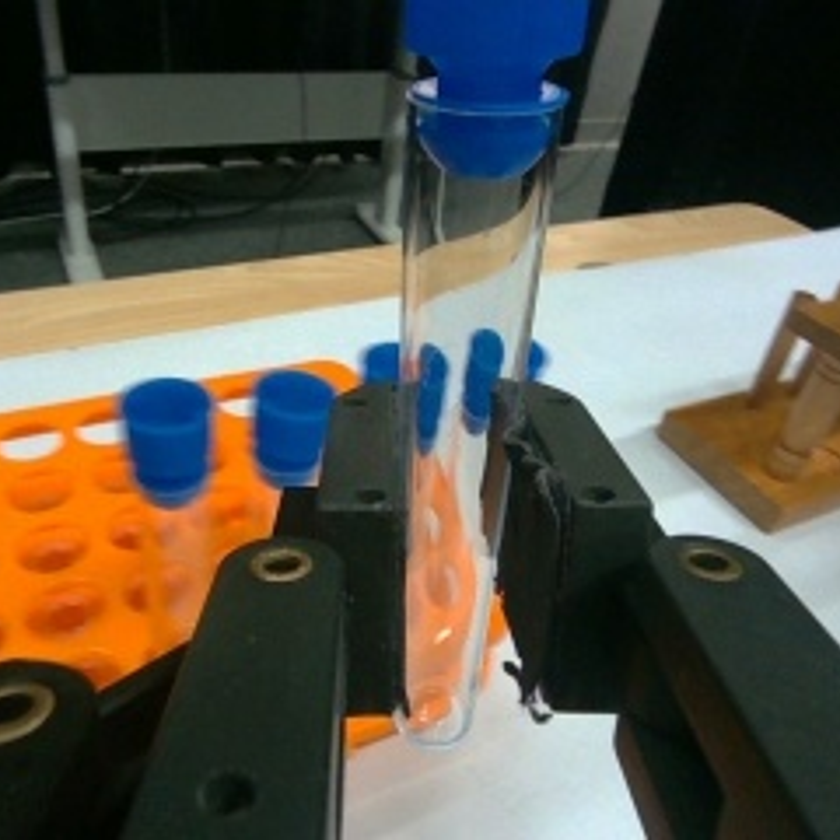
- If you had to point to where the blue cap near (169, 404) isn't, would you point left or right of centre? Answer in JSON.
- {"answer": "right"}
- If the true camera distance of the blue cap near (169, 404) were mistakenly recorded as the distance of the blue-capped test tube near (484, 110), would the recorded value for the blue-capped test tube be too low or too high? Answer in JSON.
- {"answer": "too high"}
- Suppose the gripper picks items starting from the bottom of the frame and working up. Which of the blue-capped test tube or the blue cap near (169, 404) does it pick second? Answer in JSON.
- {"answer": "the blue-capped test tube"}
- If the robot was trying to centre the blue cap near (169, 404), did its aim overshoot to the left? Answer in JSON.
- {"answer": "no"}
- Would it be incorrect to say the blue cap near (169, 404) sits farther from the lens than the blue-capped test tube? Answer in JSON.
- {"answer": "no"}
